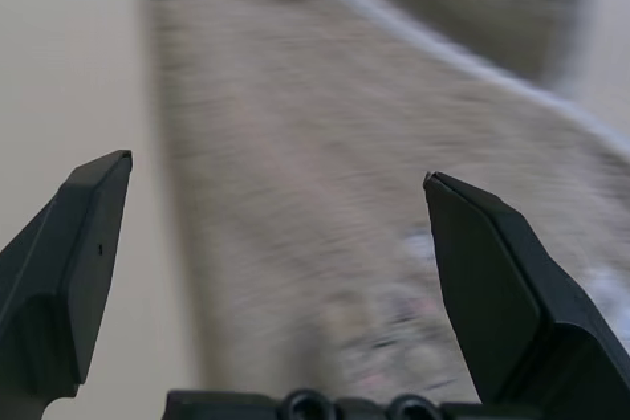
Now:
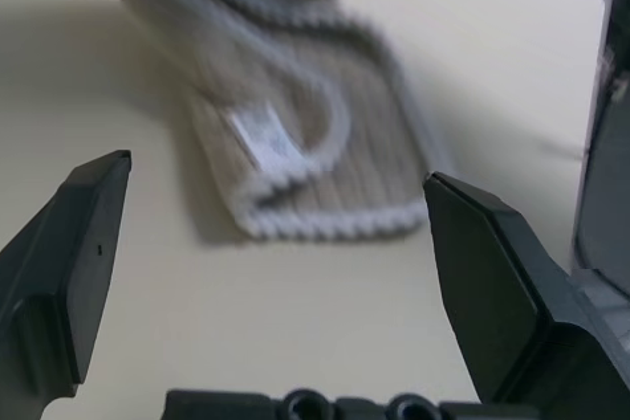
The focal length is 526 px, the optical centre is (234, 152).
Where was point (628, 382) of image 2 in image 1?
on the gripper
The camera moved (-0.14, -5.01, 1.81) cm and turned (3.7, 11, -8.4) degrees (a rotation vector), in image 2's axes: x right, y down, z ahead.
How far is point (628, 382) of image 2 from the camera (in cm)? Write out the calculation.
In image 1: it moves with the camera, so can't triangulate
Estimated depth: about 7.0 cm
